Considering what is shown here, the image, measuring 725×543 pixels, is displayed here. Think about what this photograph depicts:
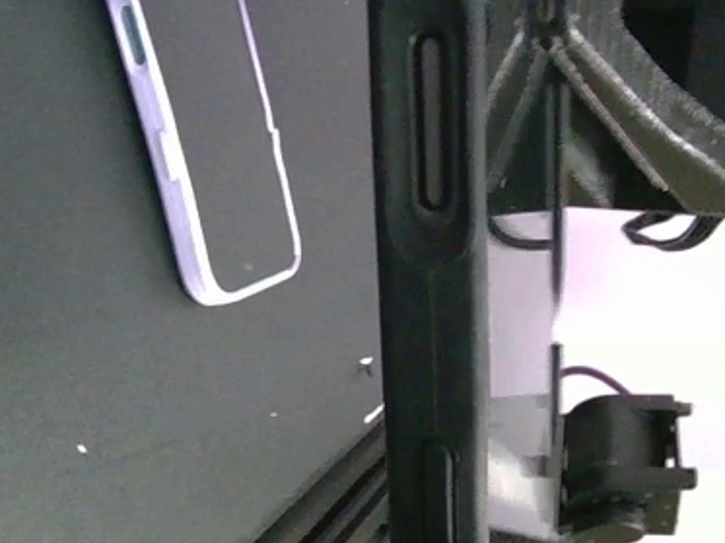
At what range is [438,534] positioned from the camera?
0.264ft

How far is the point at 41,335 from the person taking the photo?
0.752 feet

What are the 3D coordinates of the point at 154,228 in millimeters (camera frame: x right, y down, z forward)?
(-73, -14, 281)

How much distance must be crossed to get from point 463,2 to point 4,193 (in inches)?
7.39

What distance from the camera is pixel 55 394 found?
230 mm

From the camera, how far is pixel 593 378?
0.753 metres

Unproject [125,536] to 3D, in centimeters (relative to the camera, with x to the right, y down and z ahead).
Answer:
(-7.5, 8.4, 24.5)

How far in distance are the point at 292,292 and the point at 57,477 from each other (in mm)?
154

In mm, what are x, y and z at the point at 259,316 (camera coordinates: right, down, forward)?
(-43, 20, 333)

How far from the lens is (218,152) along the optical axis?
0.304m

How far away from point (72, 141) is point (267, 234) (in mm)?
94

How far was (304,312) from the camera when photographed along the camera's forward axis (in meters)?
0.369

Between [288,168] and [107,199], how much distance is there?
125 millimetres

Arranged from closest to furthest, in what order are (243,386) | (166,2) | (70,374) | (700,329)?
(70,374)
(166,2)
(243,386)
(700,329)

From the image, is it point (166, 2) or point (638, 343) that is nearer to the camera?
point (166, 2)

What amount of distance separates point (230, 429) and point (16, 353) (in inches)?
3.98

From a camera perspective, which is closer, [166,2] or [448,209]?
[448,209]

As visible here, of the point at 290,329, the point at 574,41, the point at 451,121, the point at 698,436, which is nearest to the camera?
the point at 451,121

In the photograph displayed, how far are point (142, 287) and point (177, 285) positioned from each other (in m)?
0.018

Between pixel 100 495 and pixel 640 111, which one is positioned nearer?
pixel 640 111

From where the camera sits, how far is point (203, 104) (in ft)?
0.983

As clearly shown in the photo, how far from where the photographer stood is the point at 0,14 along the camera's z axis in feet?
0.776

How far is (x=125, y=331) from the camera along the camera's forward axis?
0.853 ft
